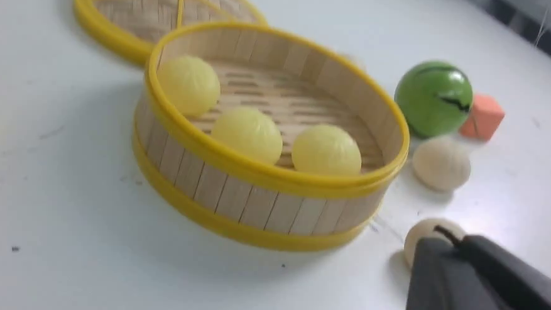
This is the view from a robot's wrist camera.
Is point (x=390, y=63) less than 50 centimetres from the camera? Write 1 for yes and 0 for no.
0
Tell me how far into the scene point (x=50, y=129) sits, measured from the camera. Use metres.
Approximately 0.43 metres.
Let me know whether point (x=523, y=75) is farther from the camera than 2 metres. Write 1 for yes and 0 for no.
0
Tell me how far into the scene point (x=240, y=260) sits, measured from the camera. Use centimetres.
Approximately 40 centimetres.
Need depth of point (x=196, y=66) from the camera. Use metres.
Approximately 0.45 metres.
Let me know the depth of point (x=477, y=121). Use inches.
Approximately 25 inches.
